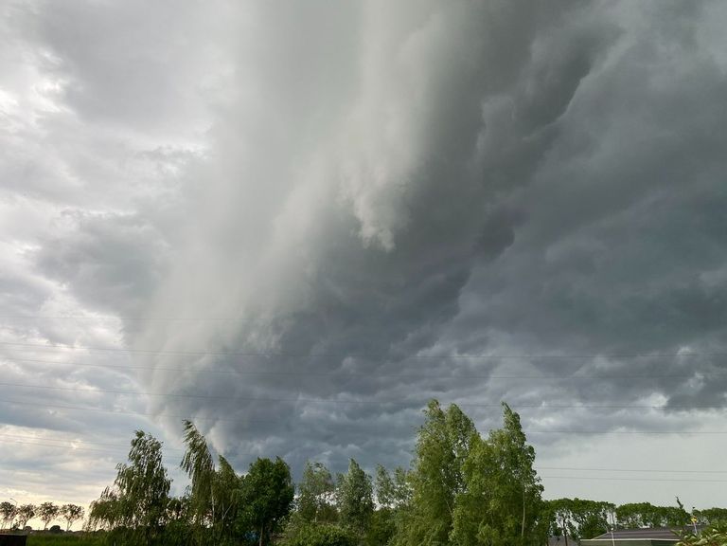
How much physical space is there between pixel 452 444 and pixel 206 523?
121 ft

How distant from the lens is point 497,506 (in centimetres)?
5434

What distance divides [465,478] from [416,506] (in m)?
13.2

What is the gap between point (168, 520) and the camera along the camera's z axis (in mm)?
69312

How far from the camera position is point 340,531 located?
217ft

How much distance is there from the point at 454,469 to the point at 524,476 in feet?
36.4

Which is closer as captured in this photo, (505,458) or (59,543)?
(505,458)

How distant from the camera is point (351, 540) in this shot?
67.2 meters

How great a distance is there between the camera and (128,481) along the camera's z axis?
219 ft

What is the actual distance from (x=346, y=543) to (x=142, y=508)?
89.8ft

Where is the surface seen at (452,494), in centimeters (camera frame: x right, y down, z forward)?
(1131, 2825, 6519)

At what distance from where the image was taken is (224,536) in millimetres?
76625

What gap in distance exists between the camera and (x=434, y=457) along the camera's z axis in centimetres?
6606

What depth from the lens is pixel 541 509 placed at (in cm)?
5972

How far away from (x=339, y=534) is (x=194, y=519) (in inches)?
820

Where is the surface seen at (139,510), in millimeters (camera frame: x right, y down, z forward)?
(-29406, 31147, 67000)

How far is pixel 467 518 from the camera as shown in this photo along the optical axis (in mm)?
56625

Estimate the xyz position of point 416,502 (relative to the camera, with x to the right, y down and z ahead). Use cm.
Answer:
(693, 2973, 6606)

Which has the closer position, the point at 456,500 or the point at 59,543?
the point at 456,500

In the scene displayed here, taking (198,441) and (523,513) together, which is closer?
(523,513)

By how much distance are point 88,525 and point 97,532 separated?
6.29ft
